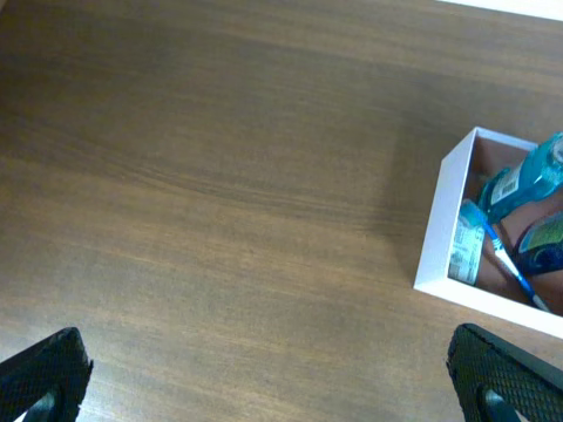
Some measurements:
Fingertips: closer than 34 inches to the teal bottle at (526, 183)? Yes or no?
Yes.

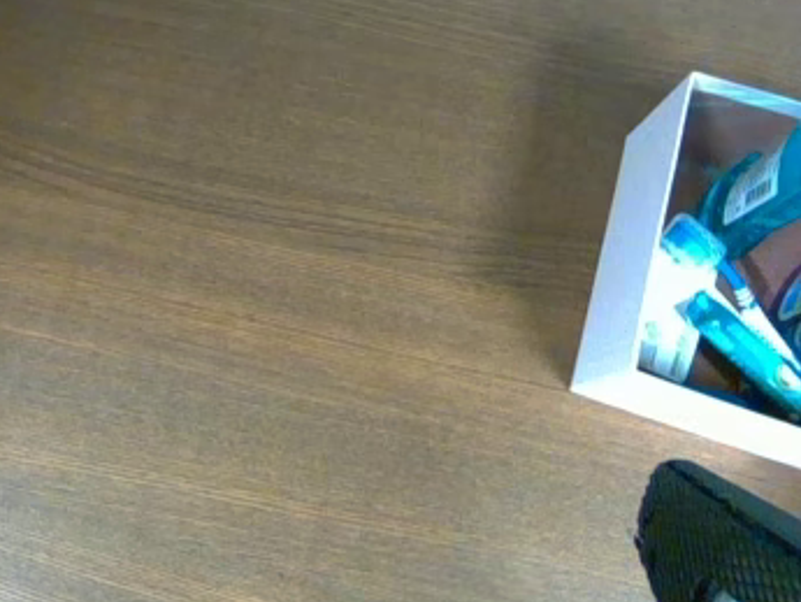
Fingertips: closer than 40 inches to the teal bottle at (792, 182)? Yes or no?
Yes.

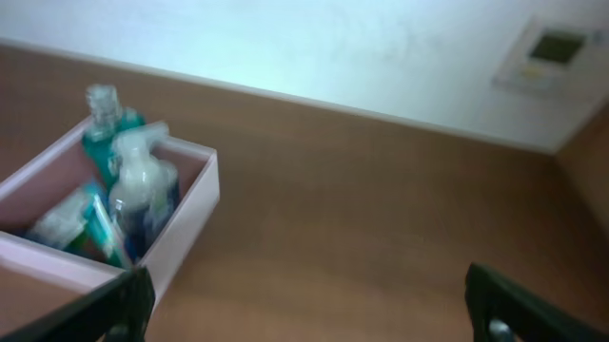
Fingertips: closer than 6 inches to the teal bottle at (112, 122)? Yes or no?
No.

